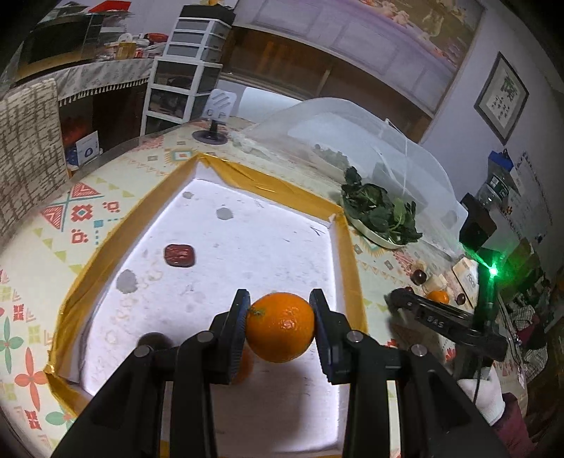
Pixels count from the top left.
> What's the length of the vector from the yellow-rimmed tray at (347, 254) to the orange at (280, 328)?
A. 27.7 cm B. 19.0 cm
B
> What's the length of the vector from the spot at (189, 311) to the spot at (285, 395)?
A. 10.7 cm B. 7.5 cm C. 15.2 cm
A
> What's the length of the vector from the spot at (418, 230) to the spot at (188, 174)?
A. 54.5 cm B. 32.7 cm
A
